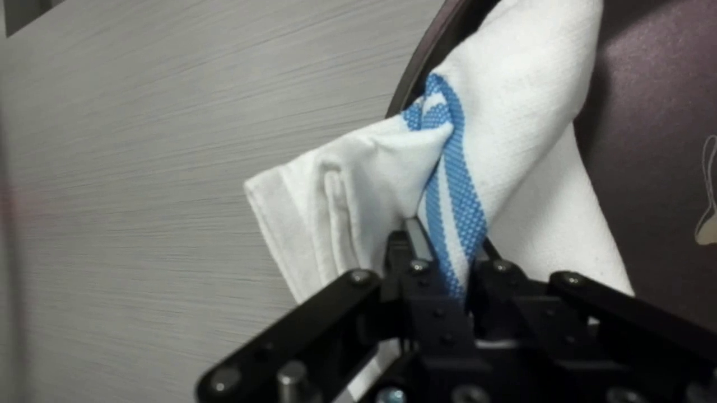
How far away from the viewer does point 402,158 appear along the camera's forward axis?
0.168 metres

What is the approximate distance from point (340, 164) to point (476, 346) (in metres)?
0.098

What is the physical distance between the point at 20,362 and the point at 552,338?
2.269 feet

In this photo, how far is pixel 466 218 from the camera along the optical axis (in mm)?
146

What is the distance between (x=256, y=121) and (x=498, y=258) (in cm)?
20.8

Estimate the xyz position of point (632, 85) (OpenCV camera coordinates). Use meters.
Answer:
(0.117, -0.050, 0.176)

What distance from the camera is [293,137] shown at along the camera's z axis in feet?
0.908

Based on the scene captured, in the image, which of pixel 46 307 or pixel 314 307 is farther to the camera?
pixel 46 307

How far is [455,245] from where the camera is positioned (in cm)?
14.3

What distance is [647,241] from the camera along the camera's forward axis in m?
0.176

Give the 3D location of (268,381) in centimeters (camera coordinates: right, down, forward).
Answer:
(-1.8, 3.6, 8.3)

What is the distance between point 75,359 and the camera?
46.4 centimetres

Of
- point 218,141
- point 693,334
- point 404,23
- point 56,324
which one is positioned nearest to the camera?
point 693,334

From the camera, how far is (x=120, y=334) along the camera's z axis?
409 millimetres

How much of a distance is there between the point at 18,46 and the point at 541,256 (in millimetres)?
618

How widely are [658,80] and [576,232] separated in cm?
7.3

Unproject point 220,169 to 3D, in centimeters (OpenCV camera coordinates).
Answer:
(-10.6, -2.5, 31.5)

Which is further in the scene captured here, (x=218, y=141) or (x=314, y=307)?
(x=218, y=141)

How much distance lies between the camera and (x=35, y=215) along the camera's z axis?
1.616 feet

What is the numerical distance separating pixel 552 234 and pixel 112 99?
39.8 centimetres

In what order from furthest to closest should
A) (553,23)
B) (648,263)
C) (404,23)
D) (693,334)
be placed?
(404,23) → (648,263) → (553,23) → (693,334)

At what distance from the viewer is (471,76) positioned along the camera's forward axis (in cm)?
16.1

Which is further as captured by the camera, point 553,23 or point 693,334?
point 553,23
